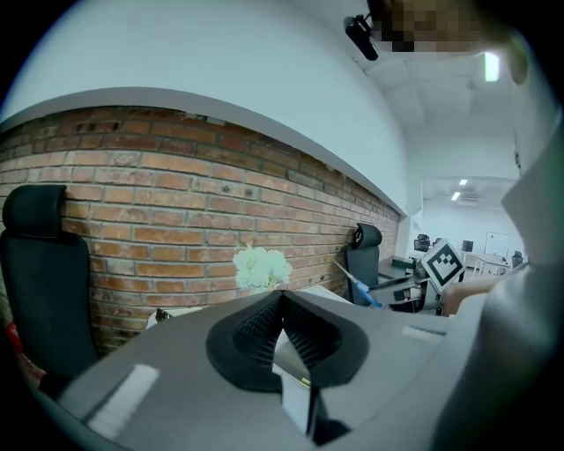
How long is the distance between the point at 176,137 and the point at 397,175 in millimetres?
1904

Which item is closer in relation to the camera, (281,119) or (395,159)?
(281,119)

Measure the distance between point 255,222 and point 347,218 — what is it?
2.151 ft

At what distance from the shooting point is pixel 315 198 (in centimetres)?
67.1

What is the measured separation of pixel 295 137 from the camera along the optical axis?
1.466 ft

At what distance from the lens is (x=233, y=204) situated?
0.456 metres

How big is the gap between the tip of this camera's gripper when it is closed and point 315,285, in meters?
0.728

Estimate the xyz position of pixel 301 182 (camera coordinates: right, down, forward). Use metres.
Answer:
(0.098, -0.196, 0.612)

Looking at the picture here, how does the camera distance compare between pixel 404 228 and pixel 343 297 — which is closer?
pixel 343 297

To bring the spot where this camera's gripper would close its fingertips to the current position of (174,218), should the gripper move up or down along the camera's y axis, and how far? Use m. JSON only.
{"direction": "up", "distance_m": 0.070}

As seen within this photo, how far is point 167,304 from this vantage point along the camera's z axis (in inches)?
13.63

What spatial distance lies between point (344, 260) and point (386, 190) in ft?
2.347

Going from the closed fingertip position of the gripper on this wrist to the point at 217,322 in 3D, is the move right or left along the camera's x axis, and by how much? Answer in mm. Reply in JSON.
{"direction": "left", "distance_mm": 43}

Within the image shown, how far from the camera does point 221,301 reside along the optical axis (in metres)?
0.455

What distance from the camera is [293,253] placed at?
0.623 meters

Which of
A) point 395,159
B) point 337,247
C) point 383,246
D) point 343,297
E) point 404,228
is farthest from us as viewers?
point 404,228

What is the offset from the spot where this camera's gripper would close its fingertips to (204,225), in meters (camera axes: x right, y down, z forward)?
(-0.266, -0.050, 0.300)

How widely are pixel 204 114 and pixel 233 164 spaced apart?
19.6 centimetres

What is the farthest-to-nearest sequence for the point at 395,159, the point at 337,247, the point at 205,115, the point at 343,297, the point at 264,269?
the point at 395,159 > the point at 343,297 > the point at 337,247 > the point at 205,115 > the point at 264,269

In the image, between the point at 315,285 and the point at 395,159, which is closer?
the point at 315,285

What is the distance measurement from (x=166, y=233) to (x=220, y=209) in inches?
7.81

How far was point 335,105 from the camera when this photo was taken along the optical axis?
520mm

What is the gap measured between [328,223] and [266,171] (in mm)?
453

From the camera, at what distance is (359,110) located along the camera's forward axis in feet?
2.186

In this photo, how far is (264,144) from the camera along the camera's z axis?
49.3 cm

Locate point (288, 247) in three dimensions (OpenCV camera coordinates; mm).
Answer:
(34, 106, 604)

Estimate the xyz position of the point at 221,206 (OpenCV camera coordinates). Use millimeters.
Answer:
(-206, -61, 436)
